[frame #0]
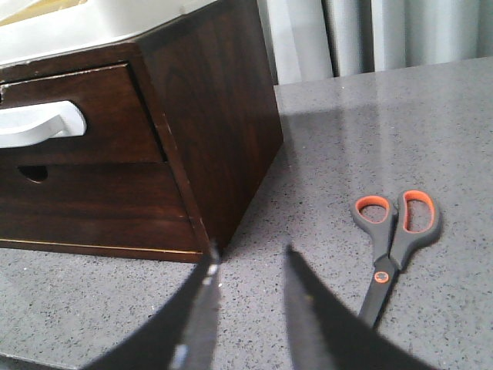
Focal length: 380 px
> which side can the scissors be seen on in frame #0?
right
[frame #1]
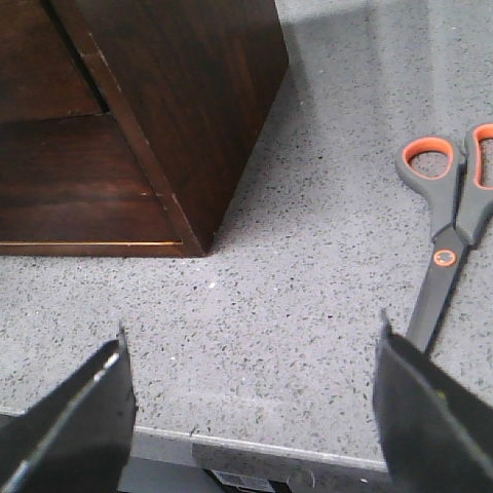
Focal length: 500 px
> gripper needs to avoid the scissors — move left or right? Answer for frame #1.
left
